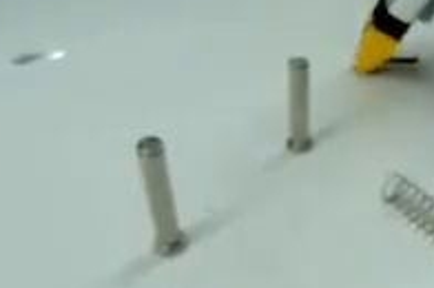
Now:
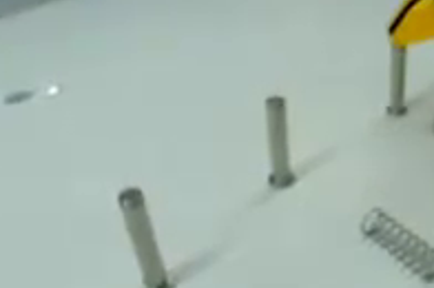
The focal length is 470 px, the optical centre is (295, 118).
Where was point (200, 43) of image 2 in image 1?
[213, 13]
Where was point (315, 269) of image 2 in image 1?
[334, 232]
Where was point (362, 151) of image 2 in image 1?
[380, 121]
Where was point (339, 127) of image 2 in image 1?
[357, 97]
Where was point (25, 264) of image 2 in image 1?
[29, 220]
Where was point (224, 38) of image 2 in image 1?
[238, 10]
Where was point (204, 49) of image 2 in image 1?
[218, 19]
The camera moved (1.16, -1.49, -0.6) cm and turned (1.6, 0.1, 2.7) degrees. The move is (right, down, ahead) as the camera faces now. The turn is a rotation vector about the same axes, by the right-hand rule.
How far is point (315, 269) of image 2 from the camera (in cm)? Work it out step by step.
Match in image 1: (334, 232)
Lens distortion: too large to triangulate
Depth by eye: about 23.2 cm
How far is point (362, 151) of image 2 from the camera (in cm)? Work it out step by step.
Match in image 1: (380, 121)
Lens distortion: small
Without the rotation = (380, 121) rotated by (-1.6, -0.1, -2.7) degrees = (380, 130)
Shift in y = 130 - 151 = -21 px
Pixels from centre = 130 - 118 = 12 px
Depth = (focal length * move down - pixels from centre * move ahead) / shift = (470 * (-1.49) - 12 * (-0.6)) / (-21) = (-700.3 - (-7.2)) / (-21) = -693.1 / (-21) = 33.0 cm
